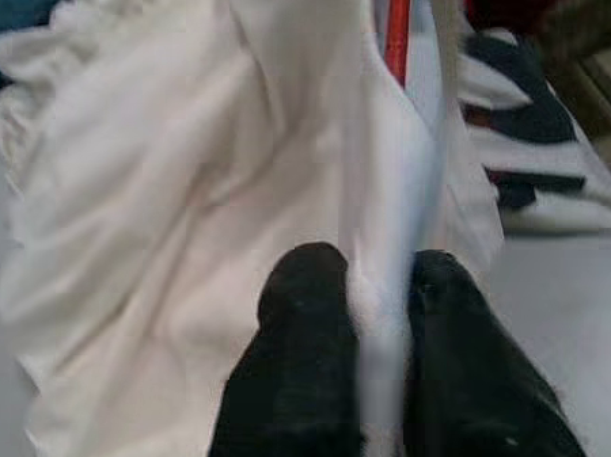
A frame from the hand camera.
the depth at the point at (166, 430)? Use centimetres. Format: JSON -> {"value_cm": 25}
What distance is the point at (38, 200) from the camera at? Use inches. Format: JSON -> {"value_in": 11}
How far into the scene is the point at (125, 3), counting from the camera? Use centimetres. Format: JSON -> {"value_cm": 30}
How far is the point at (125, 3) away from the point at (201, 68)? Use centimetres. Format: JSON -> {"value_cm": 6}
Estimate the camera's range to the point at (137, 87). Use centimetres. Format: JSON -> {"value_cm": 30}
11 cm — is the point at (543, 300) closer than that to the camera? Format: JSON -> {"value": false}
